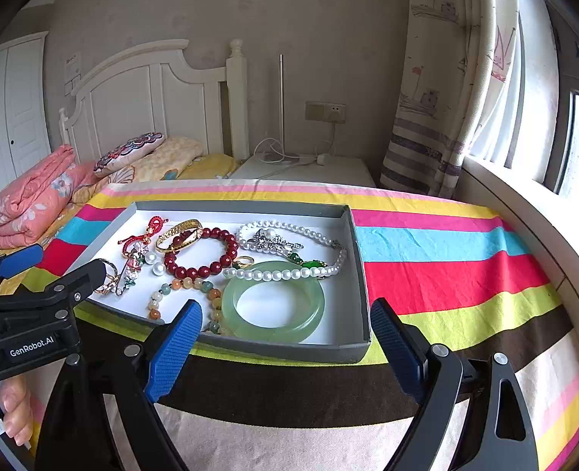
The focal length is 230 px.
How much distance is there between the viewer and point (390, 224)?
28.1 centimetres

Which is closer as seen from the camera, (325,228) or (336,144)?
(325,228)

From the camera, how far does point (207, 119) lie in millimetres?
941

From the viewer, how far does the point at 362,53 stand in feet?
2.359

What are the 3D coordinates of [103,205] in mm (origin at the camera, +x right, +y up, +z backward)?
(-355, 60, -343)

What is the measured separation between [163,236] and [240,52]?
926 mm

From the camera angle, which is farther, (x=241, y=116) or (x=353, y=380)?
(x=241, y=116)

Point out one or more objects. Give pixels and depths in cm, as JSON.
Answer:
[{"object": "striped cloth", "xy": [456, 278], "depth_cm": 19.9}]

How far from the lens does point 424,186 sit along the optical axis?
0.654 metres

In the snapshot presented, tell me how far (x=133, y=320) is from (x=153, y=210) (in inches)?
7.16

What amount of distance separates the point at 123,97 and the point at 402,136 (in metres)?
1.358

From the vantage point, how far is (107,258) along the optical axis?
218 mm

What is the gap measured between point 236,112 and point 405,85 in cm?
68.6

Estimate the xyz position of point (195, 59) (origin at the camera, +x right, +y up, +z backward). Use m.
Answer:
(-0.433, 0.821, -0.797)

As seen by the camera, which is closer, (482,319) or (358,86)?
(482,319)

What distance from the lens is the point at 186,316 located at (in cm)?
9.0

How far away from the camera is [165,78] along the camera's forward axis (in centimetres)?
82.4

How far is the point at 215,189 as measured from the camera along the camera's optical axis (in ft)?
1.199
